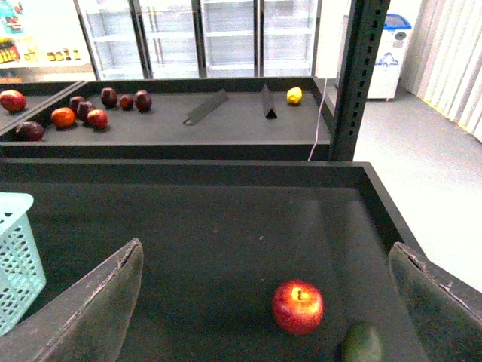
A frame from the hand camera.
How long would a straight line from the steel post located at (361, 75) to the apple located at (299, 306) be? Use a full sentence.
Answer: As the crow flies, the steel post to the apple is 53 cm.
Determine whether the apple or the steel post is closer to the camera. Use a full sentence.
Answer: Comparing the apple and the steel post, the smaller distance from the camera belongs to the apple.
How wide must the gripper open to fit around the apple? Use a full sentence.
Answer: The span of the apple from edge to edge is 8 cm.
